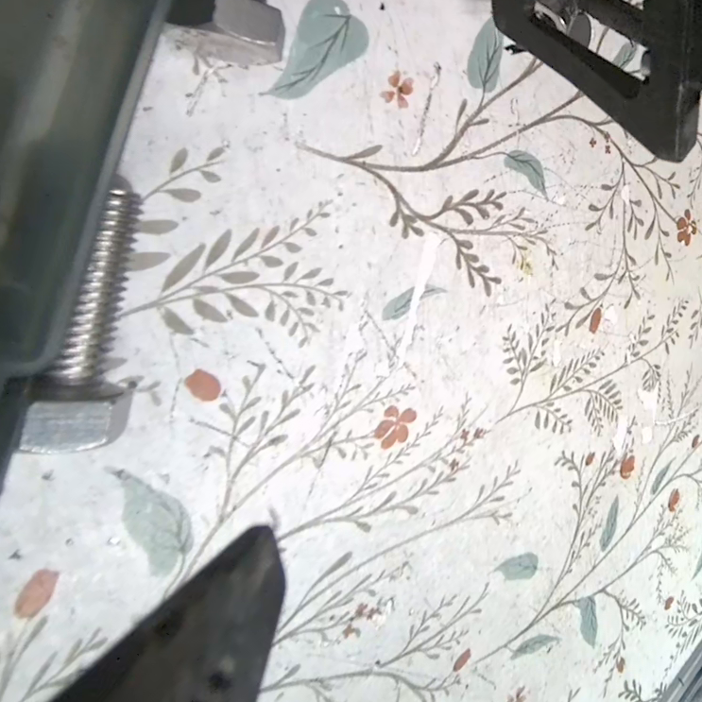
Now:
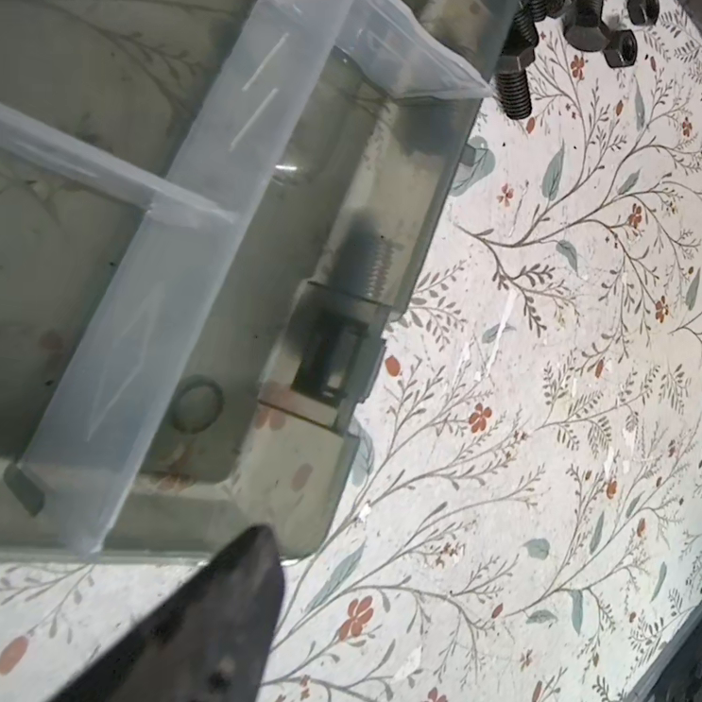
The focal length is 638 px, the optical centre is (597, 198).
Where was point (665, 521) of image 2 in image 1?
out of view
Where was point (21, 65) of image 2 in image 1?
out of view
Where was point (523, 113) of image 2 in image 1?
out of view
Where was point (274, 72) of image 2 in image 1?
out of view
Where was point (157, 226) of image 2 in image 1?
out of view
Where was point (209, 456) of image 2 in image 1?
out of view
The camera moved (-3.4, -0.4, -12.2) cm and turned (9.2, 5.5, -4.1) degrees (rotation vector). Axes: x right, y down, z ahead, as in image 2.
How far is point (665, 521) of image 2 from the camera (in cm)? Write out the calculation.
Match in image 1: out of view, so can't triangulate
Depth by eye ≈ 47.9 cm
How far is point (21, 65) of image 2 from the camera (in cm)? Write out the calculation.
Match in image 1: out of view, so can't triangulate
Depth by eye ≈ 16.4 cm
